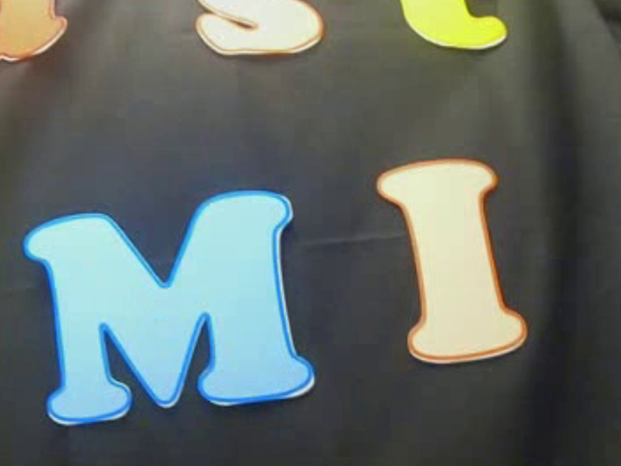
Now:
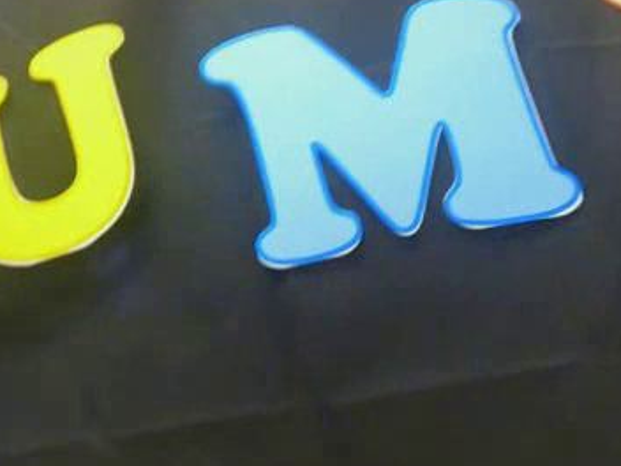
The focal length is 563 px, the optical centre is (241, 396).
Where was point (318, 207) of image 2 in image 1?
[99, 378]
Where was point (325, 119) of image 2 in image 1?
[114, 302]
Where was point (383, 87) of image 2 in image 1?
[164, 278]
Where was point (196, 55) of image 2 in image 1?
[25, 229]
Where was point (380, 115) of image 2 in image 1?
[157, 303]
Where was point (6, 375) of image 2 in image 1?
out of view
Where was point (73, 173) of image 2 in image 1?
out of view
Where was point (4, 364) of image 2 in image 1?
out of view
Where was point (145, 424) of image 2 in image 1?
out of view
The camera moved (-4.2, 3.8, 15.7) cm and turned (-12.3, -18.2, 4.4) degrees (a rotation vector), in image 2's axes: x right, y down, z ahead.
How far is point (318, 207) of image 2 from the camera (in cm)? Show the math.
Same point in image 1: (99, 378)
Lens distortion: too large to triangulate
Depth ≈ 52.1 cm
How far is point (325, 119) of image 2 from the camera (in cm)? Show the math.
Same point in image 1: (114, 302)
Lens distortion: too large to triangulate
Depth ≈ 48.8 cm
